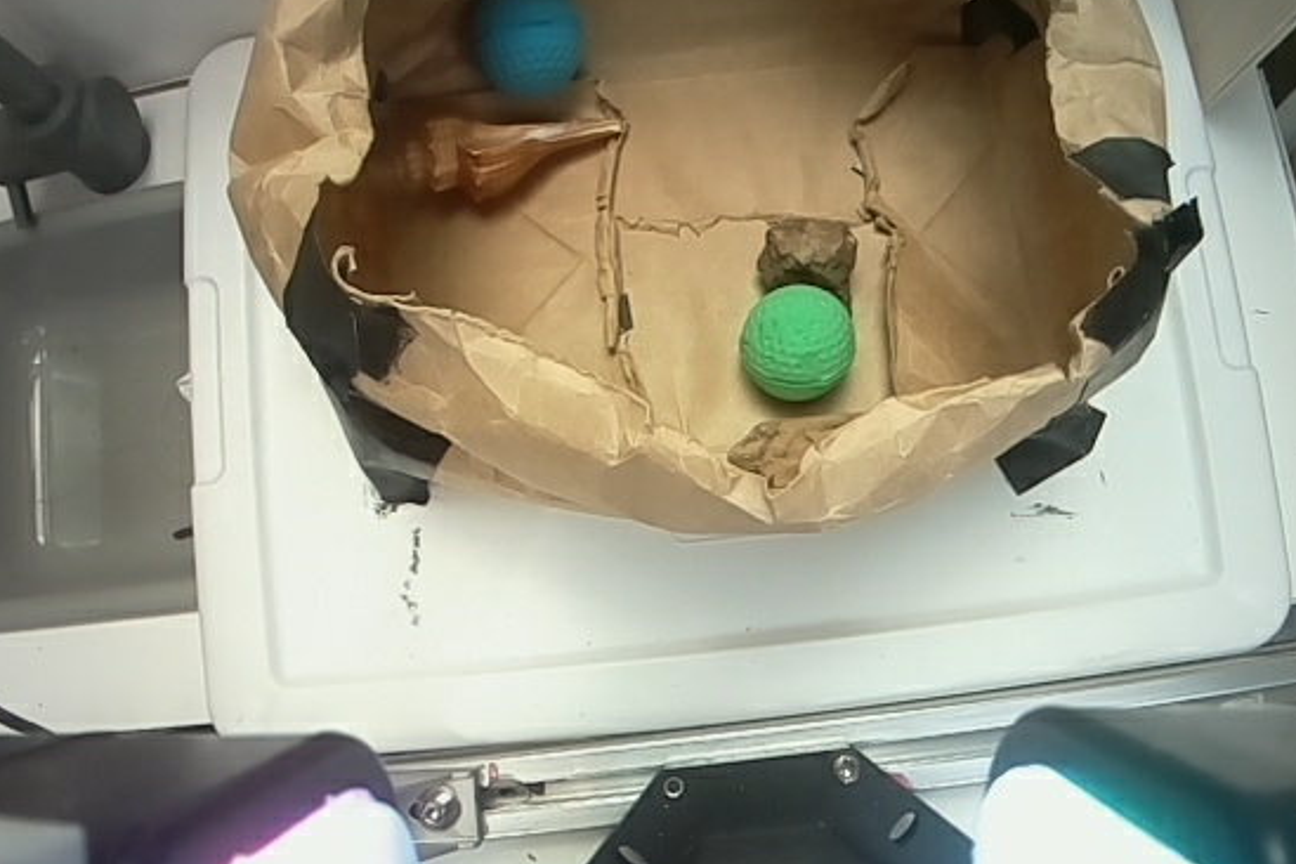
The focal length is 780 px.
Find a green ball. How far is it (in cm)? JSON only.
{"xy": [796, 343], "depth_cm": 26.7}
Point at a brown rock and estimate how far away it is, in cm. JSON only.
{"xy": [806, 253], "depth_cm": 28.0}
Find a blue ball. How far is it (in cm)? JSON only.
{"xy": [527, 34], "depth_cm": 27.3}
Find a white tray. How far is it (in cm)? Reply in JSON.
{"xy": [732, 591], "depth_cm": 29.6}
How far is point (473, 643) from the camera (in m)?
0.298
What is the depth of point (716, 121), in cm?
31.3
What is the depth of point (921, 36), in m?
0.308
